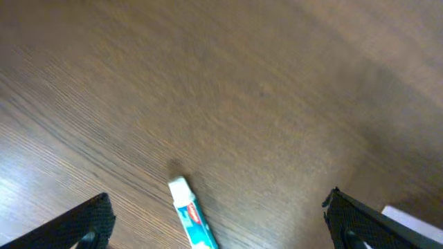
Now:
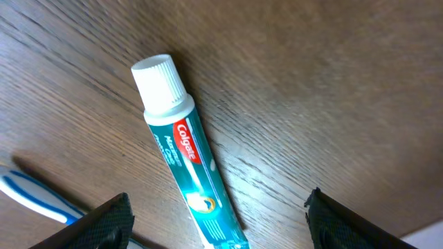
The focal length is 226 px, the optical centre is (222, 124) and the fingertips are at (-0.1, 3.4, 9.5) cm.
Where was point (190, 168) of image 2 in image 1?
[196, 227]
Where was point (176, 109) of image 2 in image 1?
[188, 197]
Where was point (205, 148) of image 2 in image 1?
[202, 217]
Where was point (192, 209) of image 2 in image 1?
out of view
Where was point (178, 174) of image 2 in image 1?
[191, 232]
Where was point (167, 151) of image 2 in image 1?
[185, 219]
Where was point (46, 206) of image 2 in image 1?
out of view
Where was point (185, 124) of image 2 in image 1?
[192, 205]
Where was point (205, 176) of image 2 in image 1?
[204, 231]
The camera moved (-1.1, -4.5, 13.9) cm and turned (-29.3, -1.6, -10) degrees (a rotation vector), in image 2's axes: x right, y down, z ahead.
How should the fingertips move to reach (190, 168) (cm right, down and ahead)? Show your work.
In image 1: (196, 227)
Lens distortion: small
Without the rotation = (196, 227) rotated by (29.3, 1.6, 10) degrees = (198, 101)
Shift in y = 101 - 168 = -67 px
Pixels from centre = 101 - 124 = -23 px
Depth = (focal length · move down - pixels from centre · move ahead) / shift = (226 · (-4.5) - (-23) · 13.9) / (-67) = (-1017 - (-319.7)) / (-67) = -697.3 / (-67) = 10.4 cm
Right of the camera = (x - centre x) · depth / focal length = (190 - 222) · 10.4 / 226 = -1.5 cm
Down from the camera = (y - centre y) · depth / focal length = (168 - 124) · 10.4 / 226 = 2.0 cm
From the fingertips = (right, down, depth) - fingertips = (-1.5, 2.0, 10.4) - (-0.1, 3.4, 9.5) = (-1.4, -1.4, 0.9) cm
Between the fingers? maybe
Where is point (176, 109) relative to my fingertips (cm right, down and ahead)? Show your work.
In image 1: (188, 197)
Lens distortion: small
Without the rotation = (188, 197) rotated by (29.3, 1.6, 10) degrees = (194, 73)
Shift in y = 73 - 109 = -36 px
Pixels from centre = 73 - 124 = -51 px
Depth = (focal length · move down - pixels from centre · move ahead) / shift = (226 · (-4.5) - (-51) · 13.9) / (-36) = (-1017 - (-708.9)) / (-36) = -308.1 / (-36) = 8.6 cm
Right of the camera = (x - centre x) · depth / focal length = (176 - 222) · 8.6 / 226 = -1.8 cm
Down from the camera = (y - centre y) · depth / focal length = (109 - 124) · 8.6 / 226 = -0.6 cm
From the fingertips = (right, down, depth) - fingertips = (-1.8, -0.6, 8.6) - (-0.1, 3.4, 9.5) = (-1.7, -4.0, -0.9) cm
Between the fingers? no
